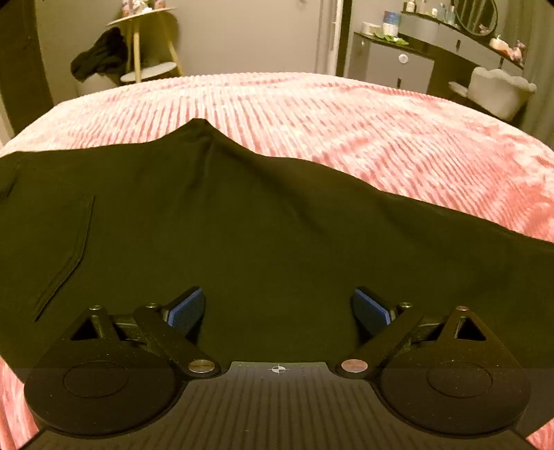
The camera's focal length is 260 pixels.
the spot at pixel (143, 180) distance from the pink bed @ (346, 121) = 9.3 inches.
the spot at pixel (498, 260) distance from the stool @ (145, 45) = 91.7 inches.
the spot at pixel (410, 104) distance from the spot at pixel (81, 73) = 83.8 inches.
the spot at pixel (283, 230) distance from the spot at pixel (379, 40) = 65.4 inches.
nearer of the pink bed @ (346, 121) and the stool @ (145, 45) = The pink bed.
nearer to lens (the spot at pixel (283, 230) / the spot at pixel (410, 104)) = The spot at pixel (283, 230).
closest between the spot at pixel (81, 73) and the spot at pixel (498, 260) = The spot at pixel (498, 260).
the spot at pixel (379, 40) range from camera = 45.9 inches.
